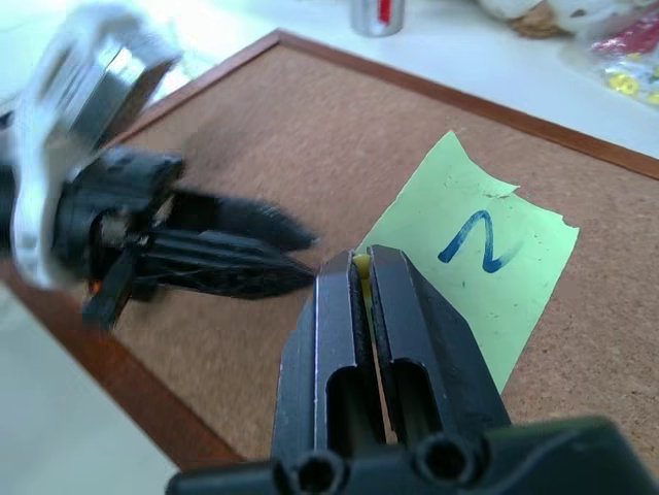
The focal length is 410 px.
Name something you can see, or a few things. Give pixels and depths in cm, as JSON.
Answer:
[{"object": "yellow pushpin", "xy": [360, 266], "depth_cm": 9.5}]

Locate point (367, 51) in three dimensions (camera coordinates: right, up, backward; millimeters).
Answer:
(40, 187, -385)

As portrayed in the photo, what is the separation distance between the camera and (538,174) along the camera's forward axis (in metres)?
0.25

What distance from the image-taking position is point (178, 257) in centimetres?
17.5

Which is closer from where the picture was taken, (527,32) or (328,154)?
(328,154)

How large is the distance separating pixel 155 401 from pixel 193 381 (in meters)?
0.02

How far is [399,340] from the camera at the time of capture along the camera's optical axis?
6.6 cm

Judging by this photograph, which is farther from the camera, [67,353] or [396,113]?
[396,113]

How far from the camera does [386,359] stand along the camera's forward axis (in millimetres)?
65

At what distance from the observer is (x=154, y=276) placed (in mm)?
181

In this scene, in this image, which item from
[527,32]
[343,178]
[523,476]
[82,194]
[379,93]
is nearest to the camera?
[523,476]

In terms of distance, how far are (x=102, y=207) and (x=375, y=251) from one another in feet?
0.38

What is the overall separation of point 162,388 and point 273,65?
0.911 ft

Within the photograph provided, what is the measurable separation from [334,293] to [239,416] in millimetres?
118

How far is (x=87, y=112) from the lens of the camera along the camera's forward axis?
138mm

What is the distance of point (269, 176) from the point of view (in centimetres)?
26.2

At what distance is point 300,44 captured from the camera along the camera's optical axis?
1.187ft

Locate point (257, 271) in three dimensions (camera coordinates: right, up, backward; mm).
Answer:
(-31, -11, -187)
